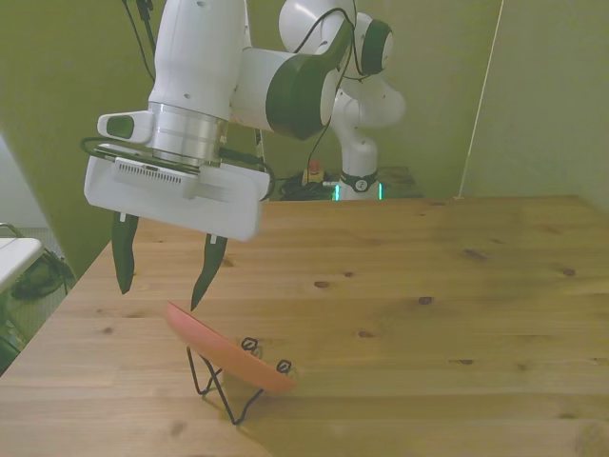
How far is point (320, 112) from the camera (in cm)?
42.1
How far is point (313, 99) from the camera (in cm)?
40.9
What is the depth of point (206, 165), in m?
0.395
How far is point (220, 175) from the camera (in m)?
0.395
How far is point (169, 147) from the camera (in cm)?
36.9
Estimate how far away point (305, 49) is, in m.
0.577
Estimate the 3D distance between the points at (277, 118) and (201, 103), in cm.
9.1
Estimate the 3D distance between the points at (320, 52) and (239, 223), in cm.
24.0
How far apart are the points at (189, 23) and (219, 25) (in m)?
0.027
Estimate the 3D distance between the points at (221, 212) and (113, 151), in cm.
13.3
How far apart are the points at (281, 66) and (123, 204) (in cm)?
23.4
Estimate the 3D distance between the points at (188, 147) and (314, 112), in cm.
14.4
